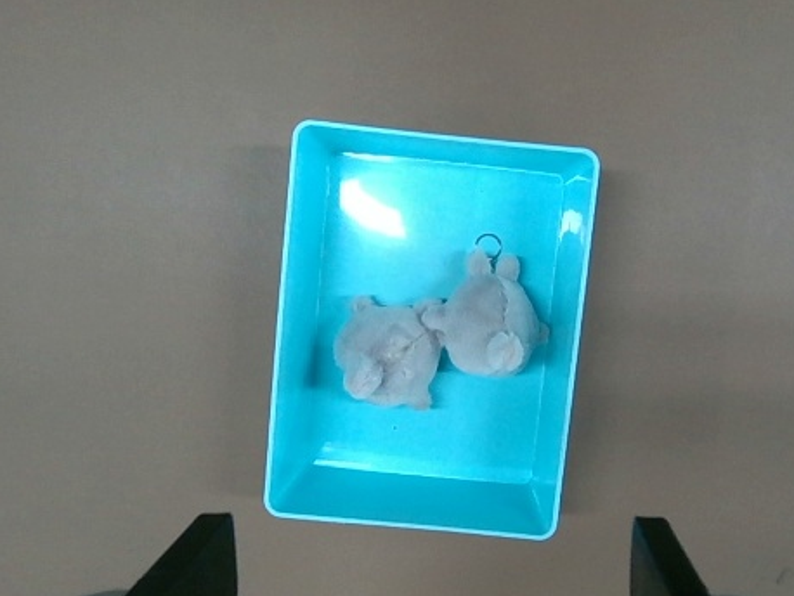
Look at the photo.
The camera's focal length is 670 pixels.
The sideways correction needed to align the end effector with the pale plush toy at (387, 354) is 6.5 centimetres to the left.
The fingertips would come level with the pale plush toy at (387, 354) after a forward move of 40.8 centimetres.
